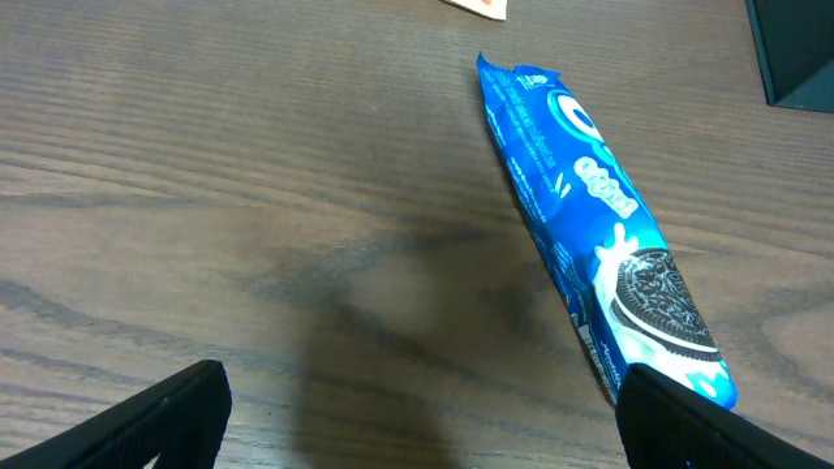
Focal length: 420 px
Question: Looking at the image, how far left or right of the fingertips is the blue Oreo pack near (635, 317)?
Answer: right by 3.2 inches

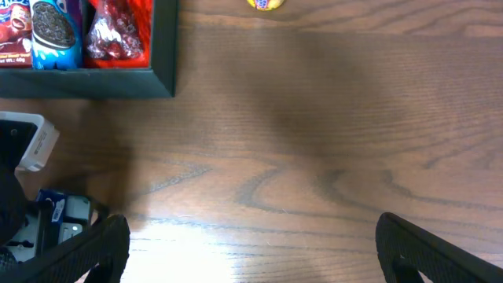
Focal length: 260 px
Question: Looking at the image, how far left or right of the fingertips is the red pouch near (130, 11)?
Answer: left by 5.3 inches

